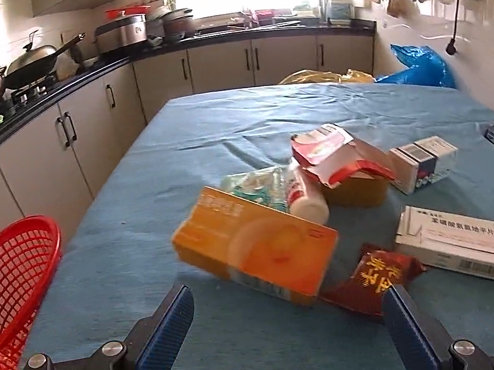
Quick check: is the orange box seen at (270, 251) more than 0.04 m wide? Yes
Along the camera's axes, how far is it from the orange box seen at (270, 251) to the white bottle seen at (304, 197) in each of left/right, up/down and forward/back? In metres, please. Right: 0.023 m, up: 0.034 m, forward: 0.039 m
